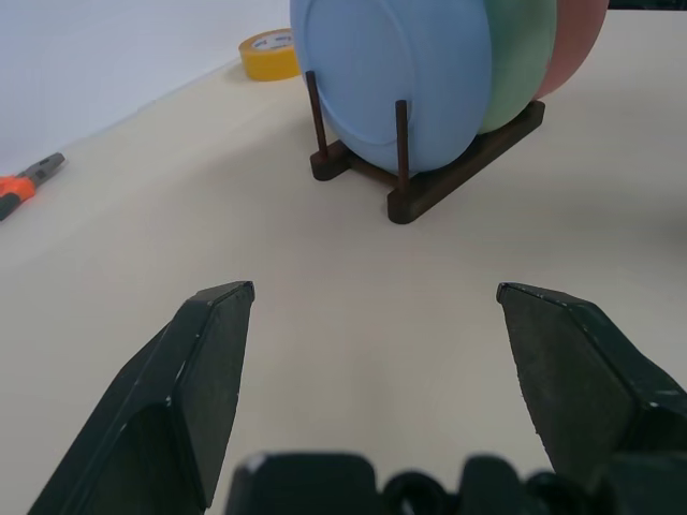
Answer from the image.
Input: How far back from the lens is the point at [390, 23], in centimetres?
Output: I'd estimate 24.9 cm.
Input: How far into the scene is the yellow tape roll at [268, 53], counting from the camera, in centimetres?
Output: Close to 55.7 cm.
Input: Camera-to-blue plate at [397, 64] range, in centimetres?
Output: Around 26.3 cm.
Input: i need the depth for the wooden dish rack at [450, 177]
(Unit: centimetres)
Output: That's 33.6 cm.
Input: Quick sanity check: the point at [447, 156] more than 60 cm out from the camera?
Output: No
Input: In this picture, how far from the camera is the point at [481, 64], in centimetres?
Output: It's roughly 25.0 cm from the lens.
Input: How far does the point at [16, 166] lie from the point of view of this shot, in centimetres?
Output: Somewhere near 48.8 cm.
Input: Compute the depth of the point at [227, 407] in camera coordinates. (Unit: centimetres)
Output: Close to 7.9 cm.
